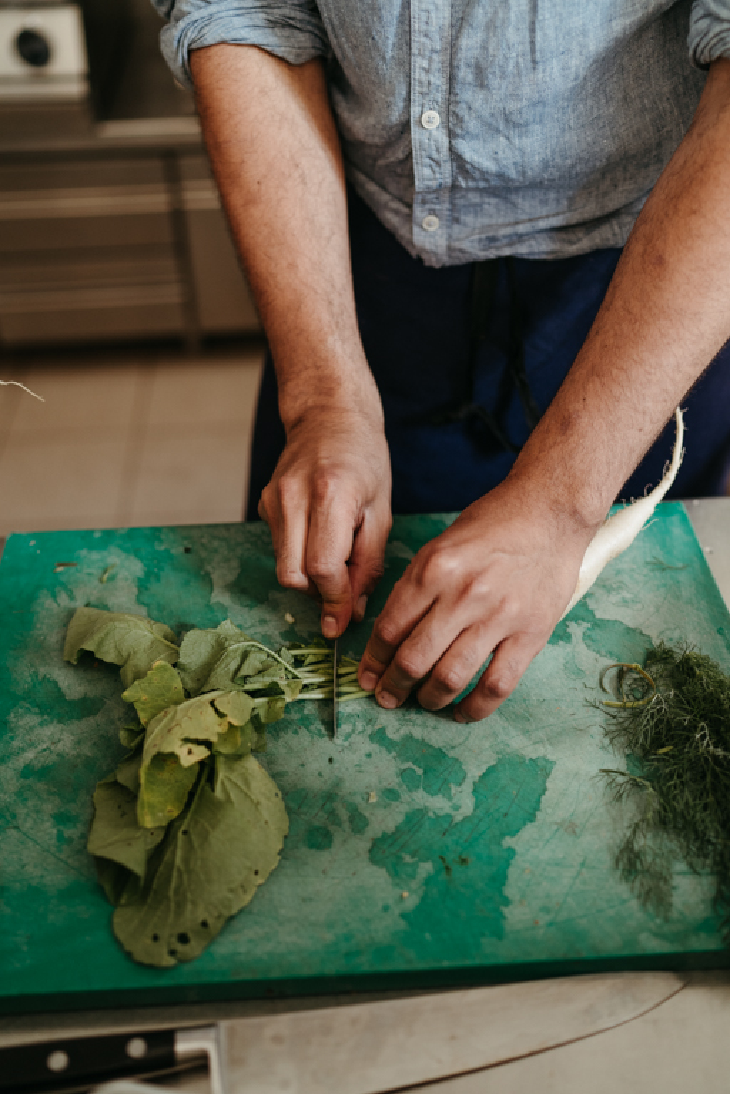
Between the white daikon radish at pixel <626, 523> and the green radish leaf at pixel <206, 865>, the nearer to the camera turns out to be the green radish leaf.
The knife at pixel <335, 690> lies at roughly 66.9 cm from the camera.
Along the optical axis, the point at <566, 154> is offset behind the point at <646, 842> by 12.7 cm.
Between the white daikon radish at pixel <626, 523> and the green radish leaf at pixel <206, 865>, the distance is 37.1 cm.
The distance of the knife at pixel <335, 690> from the point at <566, 154> is about 40.5 cm.
